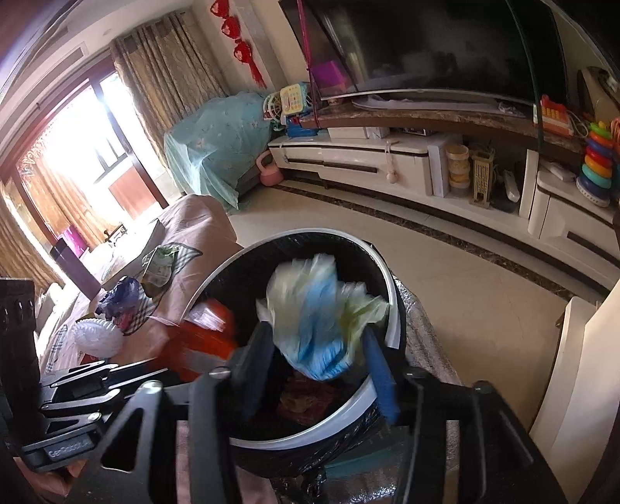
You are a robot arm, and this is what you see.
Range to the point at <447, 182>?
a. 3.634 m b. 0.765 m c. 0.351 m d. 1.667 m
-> b.
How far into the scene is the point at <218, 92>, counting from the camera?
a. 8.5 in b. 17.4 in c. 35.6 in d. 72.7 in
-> d.
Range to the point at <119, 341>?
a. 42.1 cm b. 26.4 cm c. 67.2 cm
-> b.
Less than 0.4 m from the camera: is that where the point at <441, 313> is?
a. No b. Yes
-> a.
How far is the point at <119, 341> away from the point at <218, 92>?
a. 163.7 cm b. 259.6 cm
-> b.
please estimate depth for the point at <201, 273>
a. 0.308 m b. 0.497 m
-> a.
